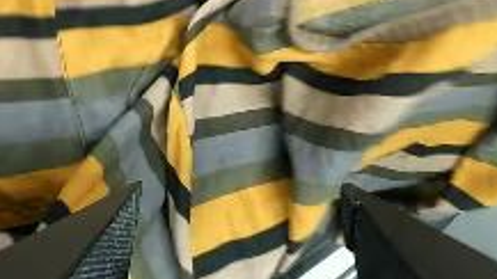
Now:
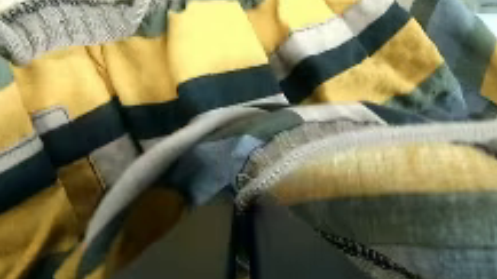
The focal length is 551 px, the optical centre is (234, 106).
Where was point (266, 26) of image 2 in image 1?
out of view
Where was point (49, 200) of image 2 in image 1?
[165, 29]
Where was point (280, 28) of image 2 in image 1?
out of view
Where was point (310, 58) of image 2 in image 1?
out of view
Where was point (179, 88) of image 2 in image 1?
out of view
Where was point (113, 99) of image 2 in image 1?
out of view
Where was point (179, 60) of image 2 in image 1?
out of view
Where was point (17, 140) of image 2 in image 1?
out of view
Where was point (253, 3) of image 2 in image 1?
out of view
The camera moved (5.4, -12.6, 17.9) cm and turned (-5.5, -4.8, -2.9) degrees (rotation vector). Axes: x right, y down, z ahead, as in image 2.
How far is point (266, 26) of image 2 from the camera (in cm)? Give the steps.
Match in image 1: out of view, so can't triangulate
Depth ≈ 26.0 cm
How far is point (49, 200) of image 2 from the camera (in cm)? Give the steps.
Match in image 1: (165, 29)
Lens distortion: small
With the camera's turn undone = (165, 29) rotated by (5.5, 4.8, 2.9) degrees = (216, -27)
Disparity in y = -27 - 200 = -227 px
Pixels from centre = -27 - 106 = -133 px
Depth = (focal length * move down - pixels from centre * move ahead) / disparity = (551 * (-12.6) - (-133) * 17.9) / (-227) = (-6942.6 - (-2380.7)) / (-227) = -4561.9 / (-227) = 20.1 cm
